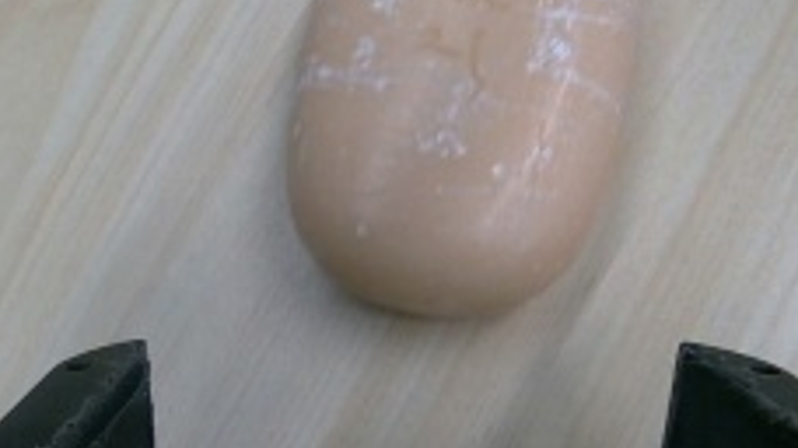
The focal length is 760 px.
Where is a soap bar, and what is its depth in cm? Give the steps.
Pixel: (456, 110)
Edge pixels: (292, 120), (621, 120)
Span in pixels = 621 - 292 = 329 px
Physical span: about 5.5 cm
Distance from the camera = focal length * physical span / span in pixels = 760 * 5.5 / 329 = 12.7 cm
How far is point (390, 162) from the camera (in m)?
0.12
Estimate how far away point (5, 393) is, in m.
0.15
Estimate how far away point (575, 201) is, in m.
0.12
